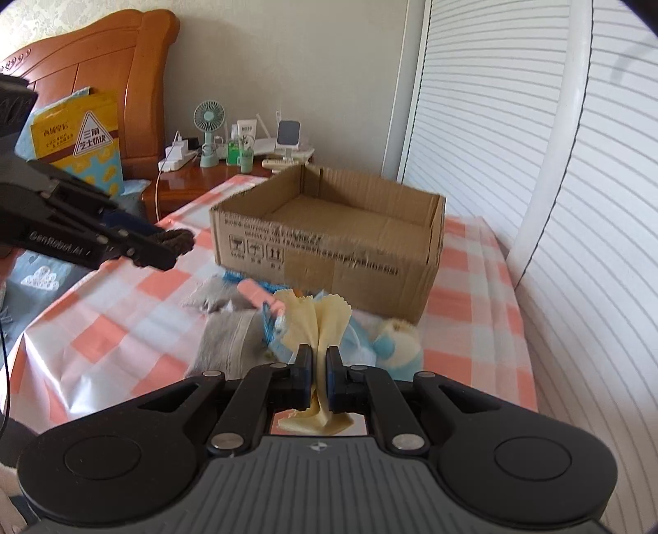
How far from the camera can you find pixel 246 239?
1.070 feet

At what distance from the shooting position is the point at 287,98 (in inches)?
36.77

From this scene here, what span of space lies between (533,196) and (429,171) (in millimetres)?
505

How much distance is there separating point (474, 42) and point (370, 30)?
446 millimetres

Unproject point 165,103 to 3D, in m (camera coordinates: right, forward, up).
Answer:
(-0.560, 0.876, 0.652)

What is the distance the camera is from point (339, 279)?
1.021ft

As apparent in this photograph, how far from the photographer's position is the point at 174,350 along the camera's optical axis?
265 mm

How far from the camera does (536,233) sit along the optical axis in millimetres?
377

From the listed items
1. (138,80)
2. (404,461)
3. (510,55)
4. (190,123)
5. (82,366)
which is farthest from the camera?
(190,123)

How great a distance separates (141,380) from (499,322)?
386 millimetres

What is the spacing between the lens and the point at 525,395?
0.235 m

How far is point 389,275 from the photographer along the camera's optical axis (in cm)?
28.7

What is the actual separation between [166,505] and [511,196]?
621 mm

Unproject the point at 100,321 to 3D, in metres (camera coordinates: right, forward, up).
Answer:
(-0.246, 0.279, -0.044)

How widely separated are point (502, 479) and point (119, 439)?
0.253ft

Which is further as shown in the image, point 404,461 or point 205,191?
point 205,191

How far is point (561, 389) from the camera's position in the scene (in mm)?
306

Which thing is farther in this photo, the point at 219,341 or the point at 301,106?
the point at 301,106

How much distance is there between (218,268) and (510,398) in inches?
14.18

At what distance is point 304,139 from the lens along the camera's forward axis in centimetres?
101.2

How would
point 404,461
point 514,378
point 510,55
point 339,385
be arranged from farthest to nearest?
1. point 510,55
2. point 514,378
3. point 339,385
4. point 404,461

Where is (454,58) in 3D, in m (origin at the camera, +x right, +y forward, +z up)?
(0.366, 0.611, 0.608)

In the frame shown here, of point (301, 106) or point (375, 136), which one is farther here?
point (375, 136)
